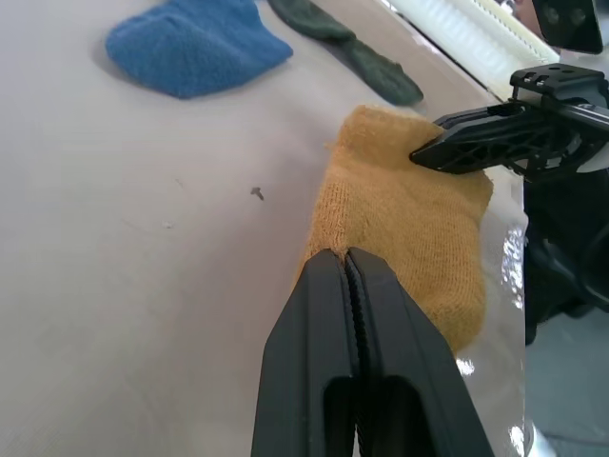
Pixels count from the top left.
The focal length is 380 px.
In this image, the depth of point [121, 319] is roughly twelve centimetres.
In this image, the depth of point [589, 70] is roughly nineteen centimetres.
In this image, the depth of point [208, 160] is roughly eighteen centimetres.
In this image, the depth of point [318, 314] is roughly seven centimetres.
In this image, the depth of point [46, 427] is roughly nine centimetres.
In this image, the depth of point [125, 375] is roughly eleven centimetres.
